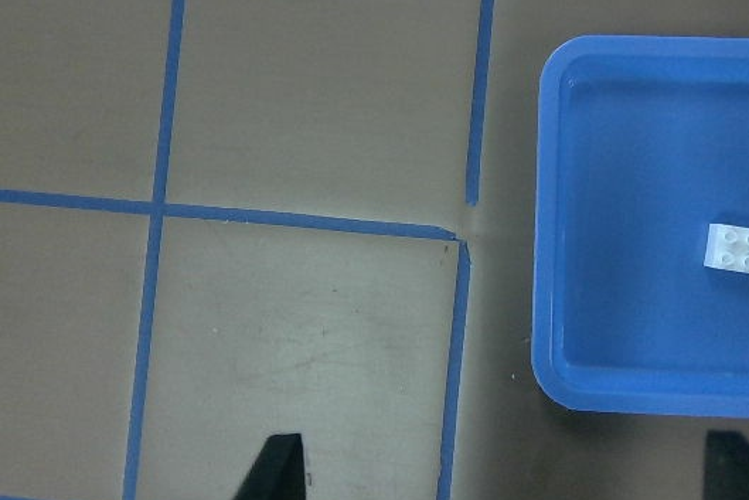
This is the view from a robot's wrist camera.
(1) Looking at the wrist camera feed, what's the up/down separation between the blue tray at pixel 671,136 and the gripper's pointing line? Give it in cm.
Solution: Up 7.0 centimeters.
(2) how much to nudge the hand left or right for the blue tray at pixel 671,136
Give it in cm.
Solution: Right 14.7 centimeters.
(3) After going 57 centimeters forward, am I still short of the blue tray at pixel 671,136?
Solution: No.
